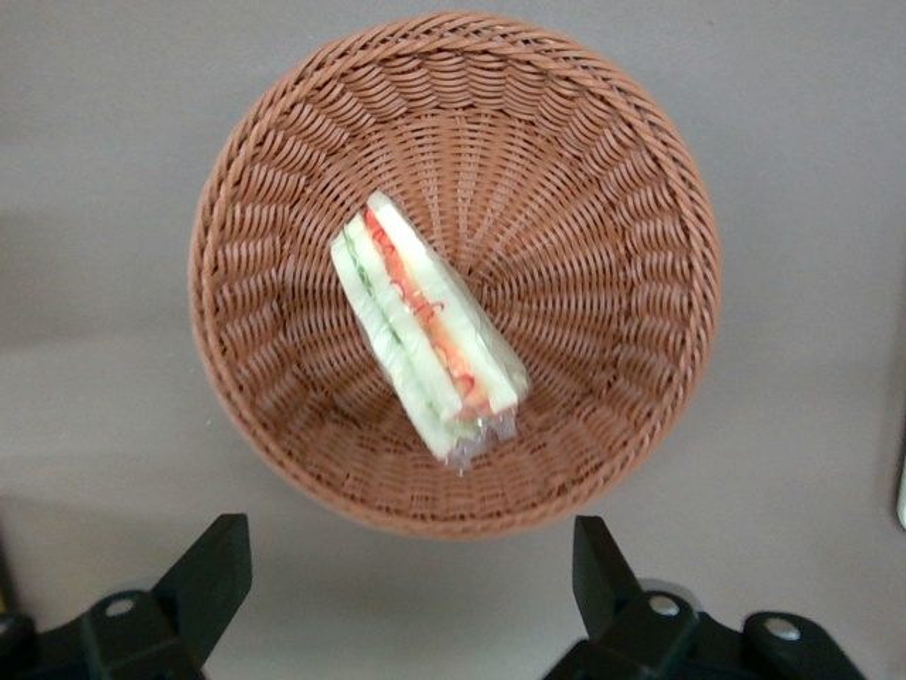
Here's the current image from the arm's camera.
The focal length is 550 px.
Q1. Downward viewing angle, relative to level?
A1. 74 deg

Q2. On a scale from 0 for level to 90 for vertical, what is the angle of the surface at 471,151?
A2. 4 deg

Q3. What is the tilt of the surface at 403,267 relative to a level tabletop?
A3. 42 deg

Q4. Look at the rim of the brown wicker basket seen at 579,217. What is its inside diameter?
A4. 273 millimeters

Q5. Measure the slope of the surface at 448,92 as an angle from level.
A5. 64 deg

